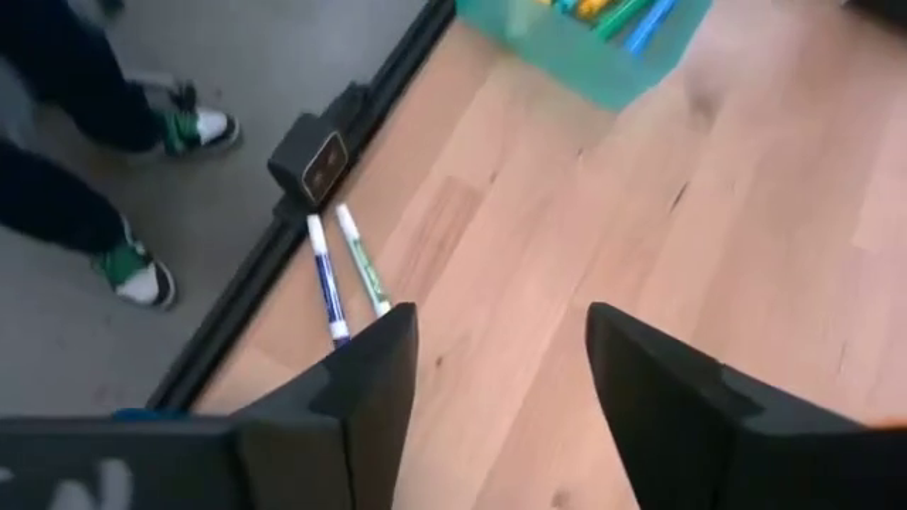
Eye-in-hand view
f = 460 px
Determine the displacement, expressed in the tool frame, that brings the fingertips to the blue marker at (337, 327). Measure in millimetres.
left by 90 mm, down by 99 mm, forward by 182 mm
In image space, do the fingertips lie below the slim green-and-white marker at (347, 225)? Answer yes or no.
yes
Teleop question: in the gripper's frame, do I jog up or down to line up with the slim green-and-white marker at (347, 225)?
down
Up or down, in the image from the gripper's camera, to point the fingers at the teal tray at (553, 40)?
up
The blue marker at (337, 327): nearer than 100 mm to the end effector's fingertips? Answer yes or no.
no
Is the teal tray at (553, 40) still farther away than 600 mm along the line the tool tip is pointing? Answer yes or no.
no
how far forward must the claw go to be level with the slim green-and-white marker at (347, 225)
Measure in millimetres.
226 mm
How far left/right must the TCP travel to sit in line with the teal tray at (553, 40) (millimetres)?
right by 64 mm
